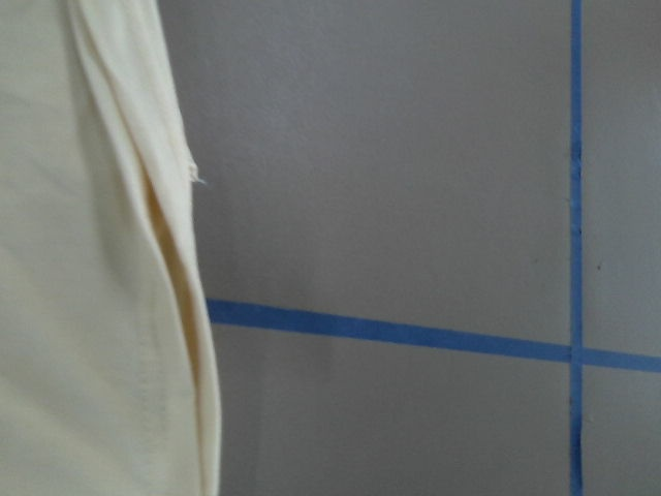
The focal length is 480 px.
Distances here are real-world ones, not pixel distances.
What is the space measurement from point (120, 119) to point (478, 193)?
0.189 m

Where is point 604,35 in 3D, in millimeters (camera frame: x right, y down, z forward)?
(199, -154, 346)

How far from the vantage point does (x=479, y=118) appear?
0.281m

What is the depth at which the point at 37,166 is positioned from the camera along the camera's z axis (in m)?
0.175

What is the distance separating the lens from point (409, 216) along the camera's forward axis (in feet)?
0.822

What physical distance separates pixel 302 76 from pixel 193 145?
0.065m

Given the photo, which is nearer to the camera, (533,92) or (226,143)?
(226,143)

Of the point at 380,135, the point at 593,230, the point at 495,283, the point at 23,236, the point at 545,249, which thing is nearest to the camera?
the point at 23,236

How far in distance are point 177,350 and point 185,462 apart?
0.136 ft

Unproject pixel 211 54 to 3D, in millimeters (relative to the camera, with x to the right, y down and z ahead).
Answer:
(-53, -84, 210)

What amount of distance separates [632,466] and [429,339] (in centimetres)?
17.3

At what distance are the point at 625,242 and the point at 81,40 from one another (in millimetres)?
337

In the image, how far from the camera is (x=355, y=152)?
24.1 cm

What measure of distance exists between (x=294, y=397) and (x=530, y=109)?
228 mm

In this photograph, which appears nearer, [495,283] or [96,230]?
[96,230]

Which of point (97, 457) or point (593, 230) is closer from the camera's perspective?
point (97, 457)

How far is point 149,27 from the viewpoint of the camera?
0.193 metres

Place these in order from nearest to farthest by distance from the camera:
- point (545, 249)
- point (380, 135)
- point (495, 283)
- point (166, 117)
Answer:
point (166, 117) → point (380, 135) → point (495, 283) → point (545, 249)

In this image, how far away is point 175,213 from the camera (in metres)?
0.186

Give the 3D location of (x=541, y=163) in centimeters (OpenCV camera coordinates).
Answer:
(13.1, -5.2, 29.9)

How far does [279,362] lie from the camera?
210 mm

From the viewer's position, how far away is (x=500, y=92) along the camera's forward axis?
0.958 ft

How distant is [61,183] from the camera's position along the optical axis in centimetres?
17.7
